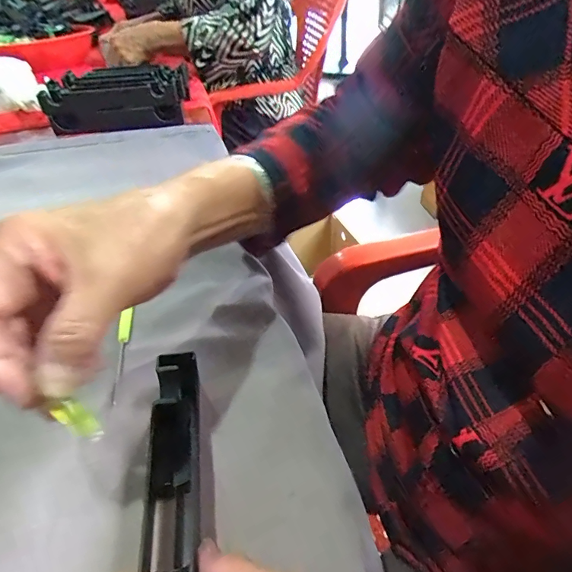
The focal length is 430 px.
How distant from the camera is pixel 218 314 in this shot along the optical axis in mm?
342

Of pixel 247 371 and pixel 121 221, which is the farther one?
pixel 247 371

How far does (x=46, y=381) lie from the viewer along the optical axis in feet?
0.572

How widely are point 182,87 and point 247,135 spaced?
0.293 metres

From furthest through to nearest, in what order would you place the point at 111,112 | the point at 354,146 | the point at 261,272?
1. the point at 111,112
2. the point at 261,272
3. the point at 354,146

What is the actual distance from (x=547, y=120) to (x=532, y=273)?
0.210 feet

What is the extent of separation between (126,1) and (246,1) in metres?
1.428

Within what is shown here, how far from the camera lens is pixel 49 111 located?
0.619m

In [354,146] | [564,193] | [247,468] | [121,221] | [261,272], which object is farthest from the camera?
[261,272]

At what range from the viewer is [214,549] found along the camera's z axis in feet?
0.671

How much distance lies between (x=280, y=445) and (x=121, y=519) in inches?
3.76

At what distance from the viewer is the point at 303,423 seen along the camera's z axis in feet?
0.908

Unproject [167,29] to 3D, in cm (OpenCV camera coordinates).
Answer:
(-22.9, -49.8, 83.2)

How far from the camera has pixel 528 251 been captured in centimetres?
18.8

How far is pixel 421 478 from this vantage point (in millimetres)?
279

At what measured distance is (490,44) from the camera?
0.194 metres

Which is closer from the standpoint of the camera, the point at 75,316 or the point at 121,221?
the point at 75,316

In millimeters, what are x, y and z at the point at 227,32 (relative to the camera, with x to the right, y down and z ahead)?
(-109, -477, 807)

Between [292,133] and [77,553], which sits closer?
[77,553]

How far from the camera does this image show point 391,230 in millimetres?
505

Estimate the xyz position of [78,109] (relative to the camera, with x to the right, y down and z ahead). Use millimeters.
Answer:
(-304, -259, 629)

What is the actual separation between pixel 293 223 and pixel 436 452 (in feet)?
0.614
